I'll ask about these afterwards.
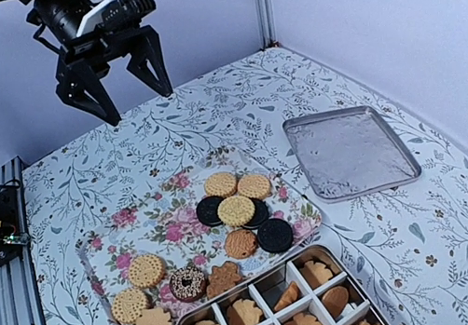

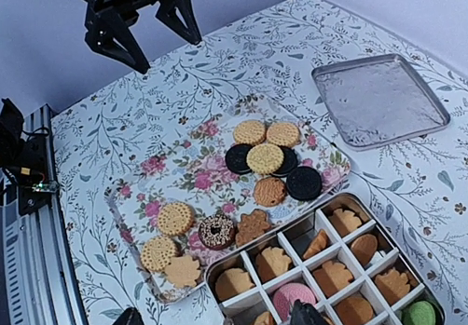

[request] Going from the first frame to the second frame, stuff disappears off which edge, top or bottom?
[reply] top
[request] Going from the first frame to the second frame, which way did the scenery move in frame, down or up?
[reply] up
